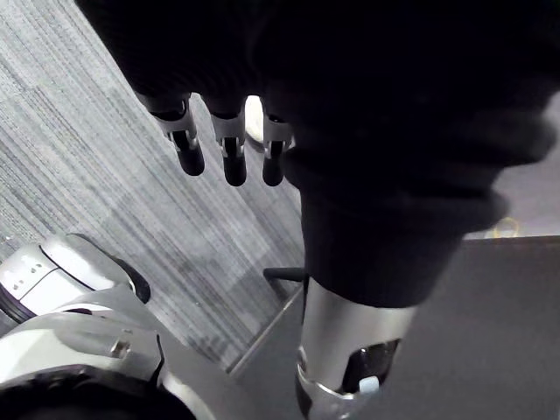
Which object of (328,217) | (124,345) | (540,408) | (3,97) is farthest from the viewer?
(3,97)

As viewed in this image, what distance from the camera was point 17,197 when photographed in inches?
18.43

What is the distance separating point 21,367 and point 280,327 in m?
0.35

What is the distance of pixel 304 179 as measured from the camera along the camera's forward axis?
61 mm

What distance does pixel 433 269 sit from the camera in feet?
0.20

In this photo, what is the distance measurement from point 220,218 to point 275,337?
344 mm

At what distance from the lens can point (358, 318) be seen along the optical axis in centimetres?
7.0

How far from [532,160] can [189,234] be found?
0.62 m

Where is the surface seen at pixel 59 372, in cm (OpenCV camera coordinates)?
(-7.6, 5.1, 8.8)

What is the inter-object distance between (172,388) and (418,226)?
104mm

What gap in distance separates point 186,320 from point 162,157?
0.37 meters

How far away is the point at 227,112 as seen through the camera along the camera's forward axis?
0.12m

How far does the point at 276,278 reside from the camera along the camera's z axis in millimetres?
715

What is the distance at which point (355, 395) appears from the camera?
0.09 meters

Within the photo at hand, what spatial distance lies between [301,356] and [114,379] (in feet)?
0.22

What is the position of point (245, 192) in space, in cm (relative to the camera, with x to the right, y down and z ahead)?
(-10.7, -6.7, 68.2)

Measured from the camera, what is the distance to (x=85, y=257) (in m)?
0.21

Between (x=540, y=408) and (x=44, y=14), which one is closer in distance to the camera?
(x=540, y=408)

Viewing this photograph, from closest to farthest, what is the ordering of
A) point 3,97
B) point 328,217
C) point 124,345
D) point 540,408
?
point 328,217
point 124,345
point 540,408
point 3,97

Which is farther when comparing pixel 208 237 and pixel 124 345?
pixel 208 237

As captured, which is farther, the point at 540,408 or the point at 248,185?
the point at 248,185

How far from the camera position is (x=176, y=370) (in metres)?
0.11

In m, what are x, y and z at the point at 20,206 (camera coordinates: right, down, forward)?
(-0.475, -0.020, 0.470)
